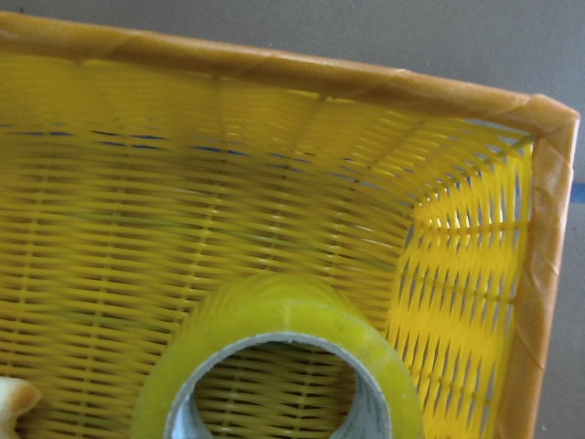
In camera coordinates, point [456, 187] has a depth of 7 inches.
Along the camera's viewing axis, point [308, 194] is 8 inches out.
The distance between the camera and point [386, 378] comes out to 6 inches.
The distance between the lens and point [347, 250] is 8 inches.
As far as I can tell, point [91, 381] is 8 inches from the camera.
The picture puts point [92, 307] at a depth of 8 inches.
